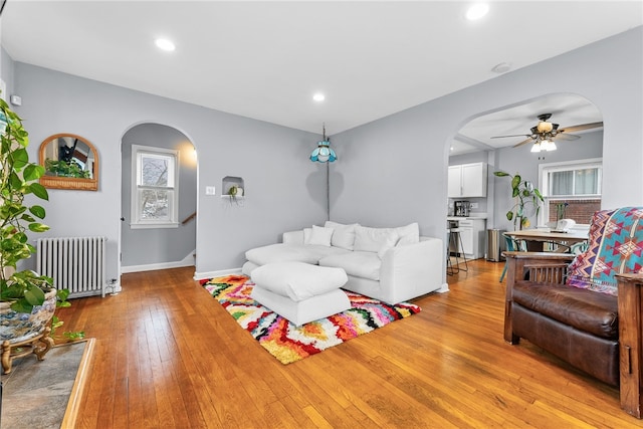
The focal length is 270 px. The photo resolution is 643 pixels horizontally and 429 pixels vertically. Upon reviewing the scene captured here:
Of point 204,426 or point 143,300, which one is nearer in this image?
point 204,426

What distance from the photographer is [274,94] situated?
3641 mm

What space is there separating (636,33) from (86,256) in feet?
18.7

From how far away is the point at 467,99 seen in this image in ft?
10.9

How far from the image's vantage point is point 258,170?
461 cm

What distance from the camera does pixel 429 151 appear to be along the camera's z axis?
3746 mm

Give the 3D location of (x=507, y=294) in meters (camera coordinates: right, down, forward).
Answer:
(1.52, 0.66, 2.22)

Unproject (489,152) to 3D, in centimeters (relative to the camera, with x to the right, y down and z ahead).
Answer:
(386, -143, 622)

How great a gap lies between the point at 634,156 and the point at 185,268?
19.0 feet

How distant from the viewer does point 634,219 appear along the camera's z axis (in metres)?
1.94

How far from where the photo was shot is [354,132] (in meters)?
5.02

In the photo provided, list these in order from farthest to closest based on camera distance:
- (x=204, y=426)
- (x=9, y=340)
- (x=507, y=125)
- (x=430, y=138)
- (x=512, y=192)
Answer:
(x=512, y=192) → (x=507, y=125) → (x=430, y=138) → (x=9, y=340) → (x=204, y=426)

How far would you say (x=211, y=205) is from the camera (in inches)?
163

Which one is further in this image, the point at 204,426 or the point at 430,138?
the point at 430,138

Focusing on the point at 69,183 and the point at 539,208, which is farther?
the point at 539,208

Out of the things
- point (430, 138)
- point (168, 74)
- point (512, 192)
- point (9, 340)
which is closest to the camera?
point (9, 340)

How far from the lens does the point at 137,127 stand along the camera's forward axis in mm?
4477

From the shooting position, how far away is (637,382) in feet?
4.67

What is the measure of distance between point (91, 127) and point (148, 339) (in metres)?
2.65

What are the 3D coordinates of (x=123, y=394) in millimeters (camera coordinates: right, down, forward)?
(-1148, 1041, 1571)

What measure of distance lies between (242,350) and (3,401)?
1269 mm

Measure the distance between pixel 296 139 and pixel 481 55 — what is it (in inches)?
125

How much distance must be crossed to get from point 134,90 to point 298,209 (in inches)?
117
